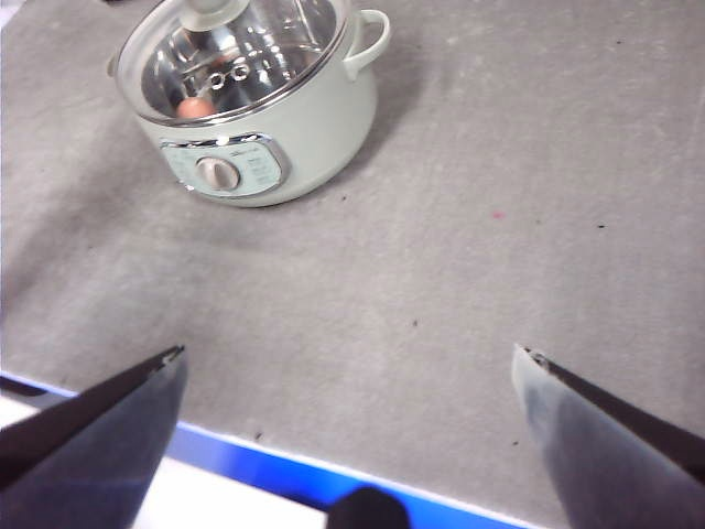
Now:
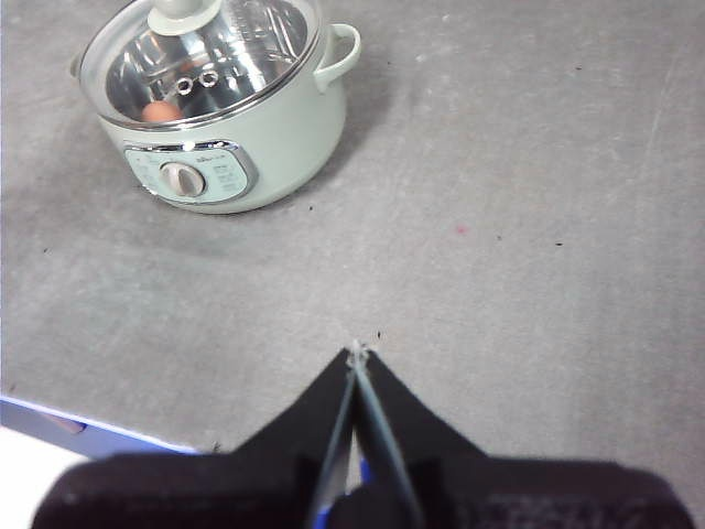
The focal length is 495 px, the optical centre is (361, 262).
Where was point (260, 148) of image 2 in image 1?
[292, 139]
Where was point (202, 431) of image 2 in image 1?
[243, 420]
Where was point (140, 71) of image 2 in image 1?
[174, 68]
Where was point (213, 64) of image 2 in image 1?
[244, 58]
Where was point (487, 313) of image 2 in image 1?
[526, 299]
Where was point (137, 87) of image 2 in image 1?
[171, 84]
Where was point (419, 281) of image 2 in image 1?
[454, 268]
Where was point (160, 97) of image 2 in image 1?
[193, 93]
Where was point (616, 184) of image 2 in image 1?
[661, 162]
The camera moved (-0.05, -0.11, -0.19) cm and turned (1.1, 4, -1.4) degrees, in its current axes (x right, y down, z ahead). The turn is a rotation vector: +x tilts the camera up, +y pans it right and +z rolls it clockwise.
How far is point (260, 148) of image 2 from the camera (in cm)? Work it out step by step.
In image 1: (292, 139)
Lens distortion: small
With the camera's turn undone = (292, 139) rotated by (-1.1, -4, 1.4) degrees = (260, 146)
Disparity in y = 146 - 148 = -2 px, too small to triangulate
Estimated depth ≈ 44.8 cm
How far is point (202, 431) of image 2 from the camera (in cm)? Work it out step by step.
In image 1: (243, 420)
Lens distortion: small
With the camera's turn undone = (243, 420) rotated by (-1.1, -4, 1.4) degrees = (201, 430)
Disparity in x = 201 - 202 = -1 px, too small to triangulate
Estimated depth ≈ 41.6 cm
